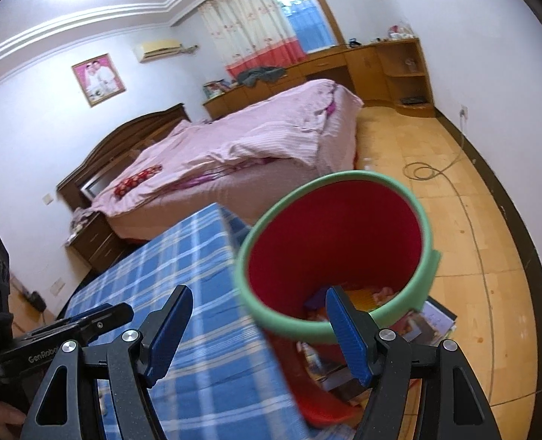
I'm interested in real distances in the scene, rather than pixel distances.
the spot at (300,49) to the spot at (330,36) dist - 1.7 feet.
the spot at (337,81) camera distance - 8.4 feet.
measured depth of the spot at (196,104) - 10.6 feet.
the spot at (456,274) z-depth - 2.1 feet.
range delta the spot at (300,49) minus the spot at (155,149) - 1.4 feet.
